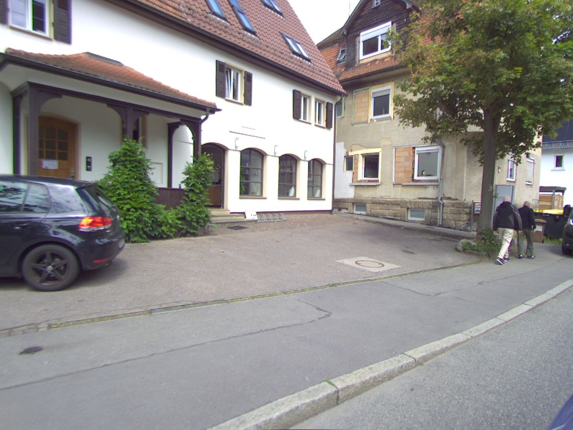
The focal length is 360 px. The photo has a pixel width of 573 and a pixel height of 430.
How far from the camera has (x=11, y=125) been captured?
8075 mm

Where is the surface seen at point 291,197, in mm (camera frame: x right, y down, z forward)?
(234, -726, 15082)

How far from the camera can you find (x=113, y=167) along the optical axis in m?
8.19

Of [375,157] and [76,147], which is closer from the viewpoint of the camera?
[76,147]

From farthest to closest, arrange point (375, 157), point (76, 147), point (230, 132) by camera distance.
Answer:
point (375, 157)
point (230, 132)
point (76, 147)

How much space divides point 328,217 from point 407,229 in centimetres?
336

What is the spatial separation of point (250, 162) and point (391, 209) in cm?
857

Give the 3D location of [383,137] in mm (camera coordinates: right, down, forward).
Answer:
(5178, -3959, 18561)

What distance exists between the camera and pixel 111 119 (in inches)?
378

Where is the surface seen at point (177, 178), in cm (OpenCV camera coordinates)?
(-333, -108, 1109)

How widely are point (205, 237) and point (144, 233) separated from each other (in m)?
1.50

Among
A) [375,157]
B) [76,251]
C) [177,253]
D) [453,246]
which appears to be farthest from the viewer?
[375,157]

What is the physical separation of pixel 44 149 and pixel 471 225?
15551mm

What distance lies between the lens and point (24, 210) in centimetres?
488

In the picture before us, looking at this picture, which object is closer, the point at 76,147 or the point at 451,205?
the point at 76,147

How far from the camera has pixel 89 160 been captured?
919 centimetres

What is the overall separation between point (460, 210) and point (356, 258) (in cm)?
1049

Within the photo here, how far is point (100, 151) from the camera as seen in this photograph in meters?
9.43

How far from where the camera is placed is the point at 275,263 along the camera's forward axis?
7.31 m

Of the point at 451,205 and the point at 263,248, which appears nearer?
the point at 263,248

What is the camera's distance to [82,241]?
4964 mm

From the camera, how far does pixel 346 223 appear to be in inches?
566

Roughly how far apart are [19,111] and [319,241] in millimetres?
7695
